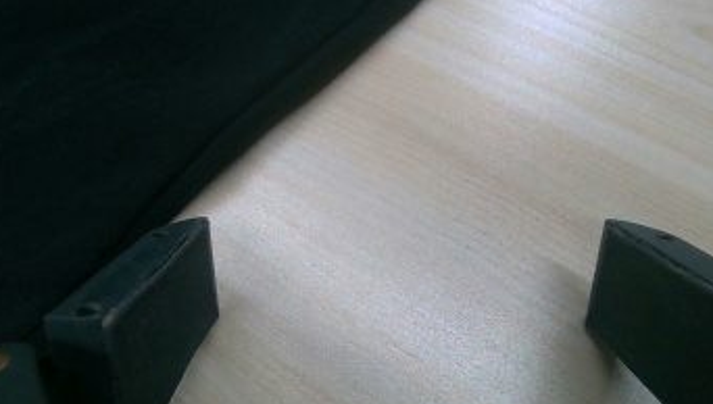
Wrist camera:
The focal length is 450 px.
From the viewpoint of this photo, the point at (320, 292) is 109mm away.
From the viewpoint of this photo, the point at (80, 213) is 103mm away.
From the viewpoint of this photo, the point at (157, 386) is 68mm away.
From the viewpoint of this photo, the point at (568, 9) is 153mm away.
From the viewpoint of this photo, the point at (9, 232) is 101mm away.
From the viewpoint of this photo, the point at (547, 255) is 112mm away.
